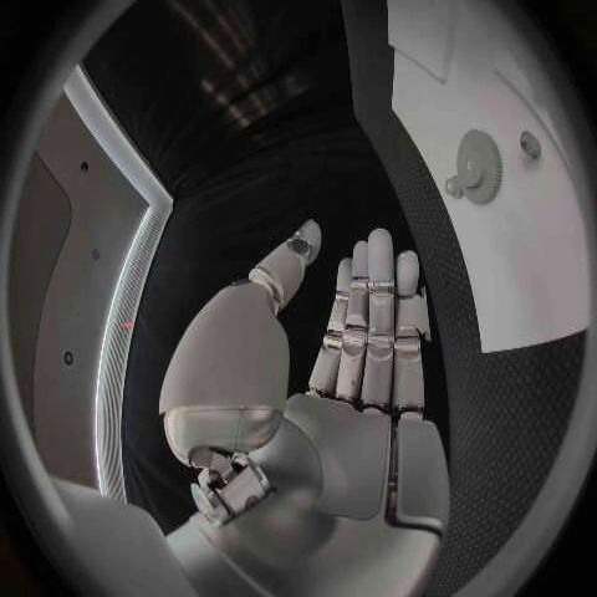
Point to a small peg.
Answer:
(531, 146)

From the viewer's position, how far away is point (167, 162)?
105.4 centimetres

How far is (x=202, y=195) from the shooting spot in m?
1.224

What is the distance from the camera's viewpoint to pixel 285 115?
1034 mm

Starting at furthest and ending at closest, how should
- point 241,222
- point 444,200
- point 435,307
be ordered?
point 241,222
point 435,307
point 444,200

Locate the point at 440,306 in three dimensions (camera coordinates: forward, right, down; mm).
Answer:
(227, 235, 11)

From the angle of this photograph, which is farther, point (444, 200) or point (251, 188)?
point (251, 188)

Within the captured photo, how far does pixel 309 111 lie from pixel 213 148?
0.837 meters

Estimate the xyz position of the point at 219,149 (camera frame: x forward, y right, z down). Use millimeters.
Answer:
(1152, -705, -1030)

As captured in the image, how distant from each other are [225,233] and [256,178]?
379 mm

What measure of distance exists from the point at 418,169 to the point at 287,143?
1.145 meters

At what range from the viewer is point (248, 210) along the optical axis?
0.942m

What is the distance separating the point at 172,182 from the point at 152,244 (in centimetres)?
52.9

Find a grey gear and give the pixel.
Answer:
[478,161]

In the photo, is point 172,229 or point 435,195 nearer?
point 435,195

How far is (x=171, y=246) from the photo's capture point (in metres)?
1.174

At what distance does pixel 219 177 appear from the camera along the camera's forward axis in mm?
1219

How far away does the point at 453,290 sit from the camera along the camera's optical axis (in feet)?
0.610

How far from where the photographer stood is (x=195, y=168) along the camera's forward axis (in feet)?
3.996
